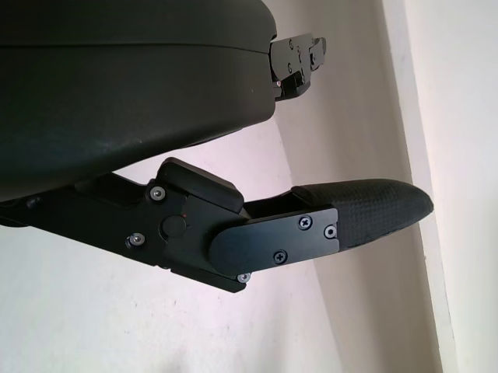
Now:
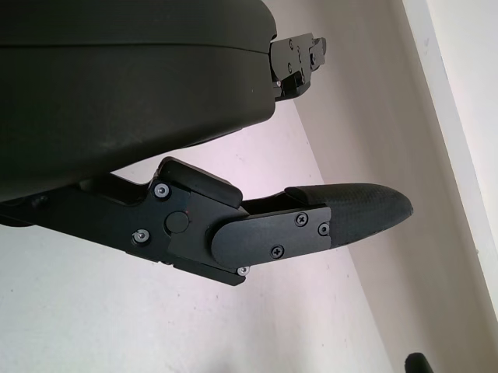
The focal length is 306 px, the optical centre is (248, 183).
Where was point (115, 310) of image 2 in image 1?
[70, 323]
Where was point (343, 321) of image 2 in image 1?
[298, 316]
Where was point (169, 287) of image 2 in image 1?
[127, 296]
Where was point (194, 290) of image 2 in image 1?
[153, 297]
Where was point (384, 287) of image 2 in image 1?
[340, 284]
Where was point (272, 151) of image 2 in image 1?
[243, 154]
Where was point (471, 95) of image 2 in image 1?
[436, 114]
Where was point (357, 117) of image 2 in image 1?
[330, 123]
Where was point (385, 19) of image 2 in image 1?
[365, 30]
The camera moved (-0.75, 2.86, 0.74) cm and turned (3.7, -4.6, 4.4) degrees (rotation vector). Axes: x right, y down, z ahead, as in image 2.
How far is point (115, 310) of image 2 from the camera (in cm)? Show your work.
In image 1: (70, 323)
Lens distortion: small
Corrected for the turn = (70, 323) rotated by (-3.7, 4.6, -4.4) degrees = (108, 354)
Disparity in y = 354 - 310 = 44 px
Pixels from centre = 354 - 183 = 171 px
Depth = (focal length * move down - pixels from centre * move ahead) / disparity = (306 * 2.86 - 171 * 0.74) / 44 = (875.16 - 126.54) / 44 = 748.62 / 44 = 17.0 cm
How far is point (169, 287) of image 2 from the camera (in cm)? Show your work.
In image 1: (127, 296)
Lens distortion: small
Corrected for the turn = (127, 296) rotated by (-3.7, 4.6, -4.4) degrees = (161, 324)
Disparity in y = 324 - 287 = 37 px
Pixels from centre = 324 - 183 = 141 px
Depth = (focal length * move down - pixels from centre * move ahead) / disparity = (306 * 2.86 - 141 * 0.74) / 37 = (875.16 - 104.34) / 37 = 770.82 / 37 = 20.8 cm
